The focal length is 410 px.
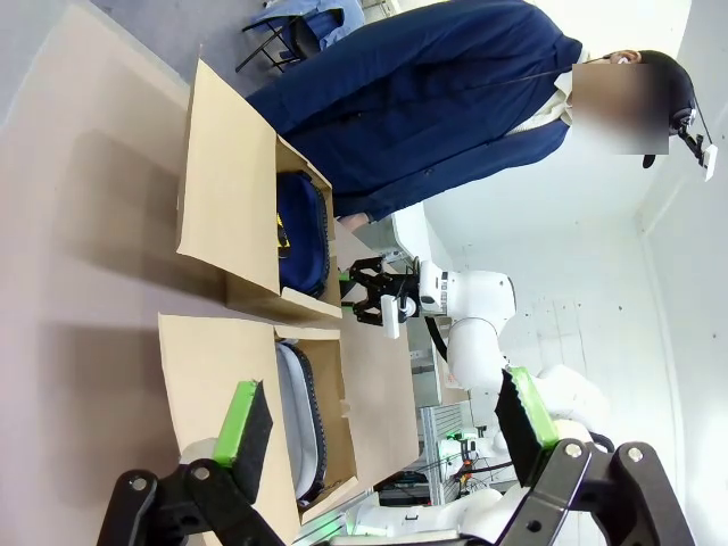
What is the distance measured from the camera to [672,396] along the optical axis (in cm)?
271.7

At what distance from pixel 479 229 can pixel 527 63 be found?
3090 millimetres

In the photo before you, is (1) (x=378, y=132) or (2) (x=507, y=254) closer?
(1) (x=378, y=132)

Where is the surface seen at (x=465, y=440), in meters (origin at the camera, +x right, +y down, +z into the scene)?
(0.575, 0.917, 2.172)

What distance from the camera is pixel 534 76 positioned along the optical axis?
698 millimetres

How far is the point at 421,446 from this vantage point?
196.7 cm

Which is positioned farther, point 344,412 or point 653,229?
point 653,229

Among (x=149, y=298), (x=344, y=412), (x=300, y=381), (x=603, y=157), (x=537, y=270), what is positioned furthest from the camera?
(x=537, y=270)

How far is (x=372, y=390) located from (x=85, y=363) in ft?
2.318

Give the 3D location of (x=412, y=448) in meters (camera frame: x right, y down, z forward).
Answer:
(0.140, 0.497, 1.134)

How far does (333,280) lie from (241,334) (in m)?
0.301

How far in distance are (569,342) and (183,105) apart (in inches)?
137.19

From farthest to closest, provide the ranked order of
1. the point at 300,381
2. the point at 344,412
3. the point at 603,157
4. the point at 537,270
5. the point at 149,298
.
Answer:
the point at 537,270 → the point at 603,157 → the point at 344,412 → the point at 300,381 → the point at 149,298

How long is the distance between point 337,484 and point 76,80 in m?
0.624

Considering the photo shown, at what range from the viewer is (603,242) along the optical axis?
10.942ft

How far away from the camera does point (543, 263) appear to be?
138.31 inches

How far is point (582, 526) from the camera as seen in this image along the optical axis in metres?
2.728

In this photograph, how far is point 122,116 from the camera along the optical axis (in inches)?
15.20

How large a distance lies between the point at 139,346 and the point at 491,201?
3.350 metres

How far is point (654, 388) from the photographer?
2.819 metres

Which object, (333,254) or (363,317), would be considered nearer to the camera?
(333,254)

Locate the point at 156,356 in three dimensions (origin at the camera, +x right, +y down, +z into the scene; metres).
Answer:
(-0.218, 0.082, 0.391)

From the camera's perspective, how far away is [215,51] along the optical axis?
1.790 metres
